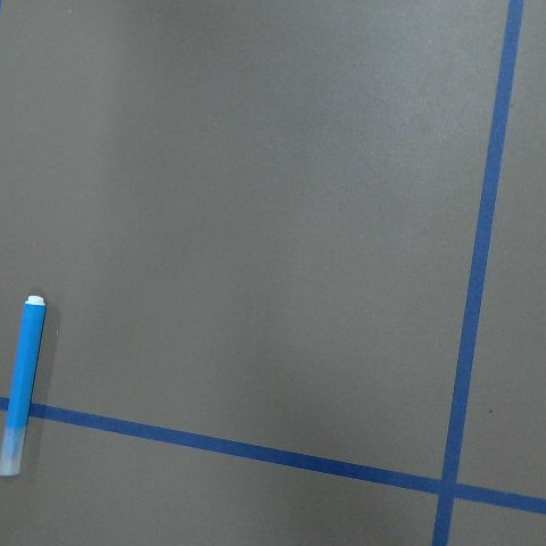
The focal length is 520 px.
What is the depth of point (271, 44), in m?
0.397
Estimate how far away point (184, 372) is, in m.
0.388
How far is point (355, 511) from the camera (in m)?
0.367
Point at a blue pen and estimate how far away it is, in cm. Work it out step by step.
Position in the image: (33, 315)
Edge pixels: (8, 475), (36, 296)
Span in the image = sqrt((36 - 8)^2 + (475 - 296)^2) = 181 px
True span ≈ 13.4 cm
Depth = focal length * true span / span in the image = 520 * 13.4 / 181 = 38.5 cm
